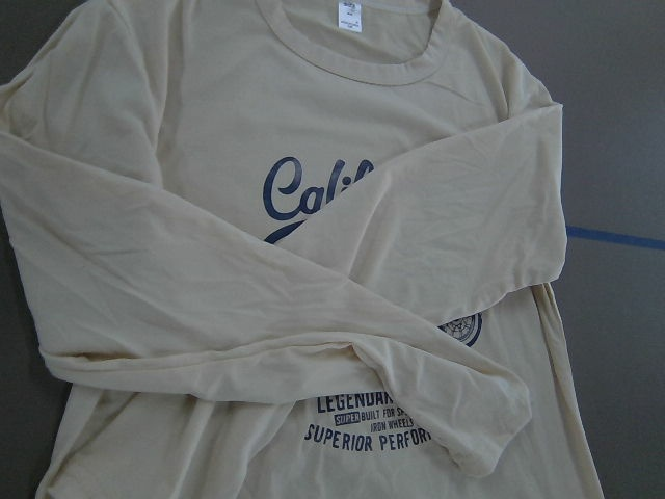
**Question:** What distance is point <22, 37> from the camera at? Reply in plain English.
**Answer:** Maybe 0.29m.

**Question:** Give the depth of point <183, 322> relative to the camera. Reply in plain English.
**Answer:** It's about 0.29m away.

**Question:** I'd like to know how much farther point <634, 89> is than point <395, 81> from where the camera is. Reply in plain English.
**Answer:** 0.13m farther.

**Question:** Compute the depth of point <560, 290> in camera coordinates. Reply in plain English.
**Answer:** 0.43m or so.

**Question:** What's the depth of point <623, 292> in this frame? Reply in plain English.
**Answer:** About 0.46m from the camera.

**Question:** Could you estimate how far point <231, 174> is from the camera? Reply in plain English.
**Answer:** It's about 0.32m away.

